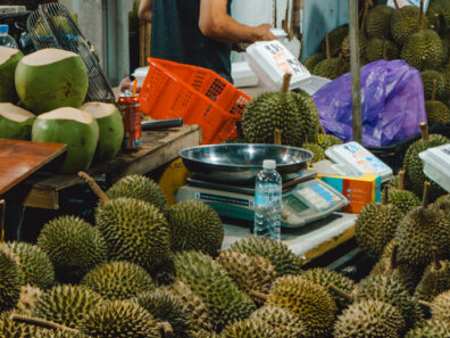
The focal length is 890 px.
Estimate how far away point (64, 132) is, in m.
2.803
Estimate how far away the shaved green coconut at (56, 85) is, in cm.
296.1
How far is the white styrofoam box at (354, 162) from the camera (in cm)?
346.3
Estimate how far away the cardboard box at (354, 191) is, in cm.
328.9
